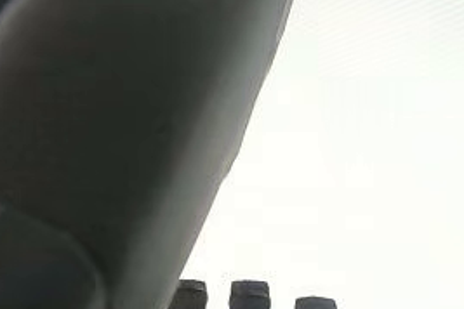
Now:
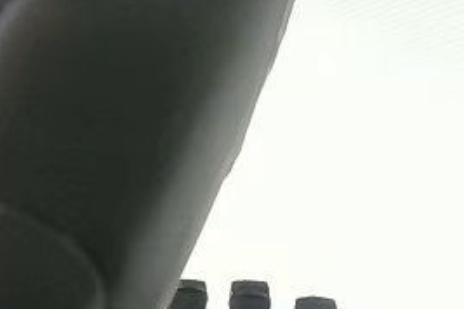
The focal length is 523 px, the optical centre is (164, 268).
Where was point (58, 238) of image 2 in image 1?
on the gripper
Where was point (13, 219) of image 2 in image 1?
on the gripper
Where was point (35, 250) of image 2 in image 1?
on the gripper
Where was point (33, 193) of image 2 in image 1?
on the gripper
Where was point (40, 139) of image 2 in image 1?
on the gripper
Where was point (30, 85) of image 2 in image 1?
on the gripper
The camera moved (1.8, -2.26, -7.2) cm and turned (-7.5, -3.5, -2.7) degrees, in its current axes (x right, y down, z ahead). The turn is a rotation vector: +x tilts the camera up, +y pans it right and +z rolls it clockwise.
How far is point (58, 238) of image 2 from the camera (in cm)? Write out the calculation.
Same point in image 1: it moves with the camera, so can't triangulate
Estimated depth ≈ 5.5 cm
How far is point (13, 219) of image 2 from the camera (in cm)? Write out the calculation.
Same point in image 1: it moves with the camera, so can't triangulate
Estimated depth ≈ 5.5 cm
